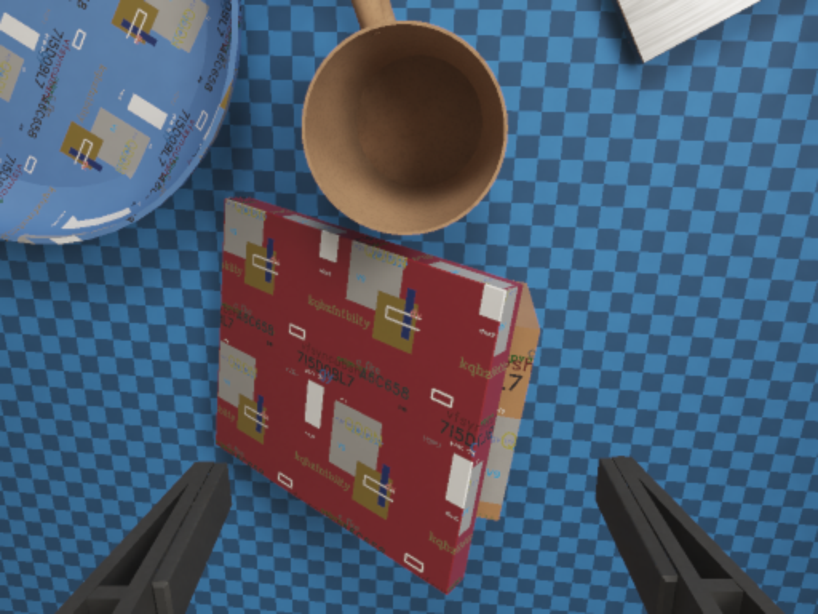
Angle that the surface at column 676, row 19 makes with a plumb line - 90°
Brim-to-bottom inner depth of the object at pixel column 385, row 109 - 7.4 centimeters
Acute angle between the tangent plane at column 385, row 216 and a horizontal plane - 86°
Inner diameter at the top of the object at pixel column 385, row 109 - 7.3 centimeters
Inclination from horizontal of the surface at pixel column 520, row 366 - 0°
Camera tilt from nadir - 20°
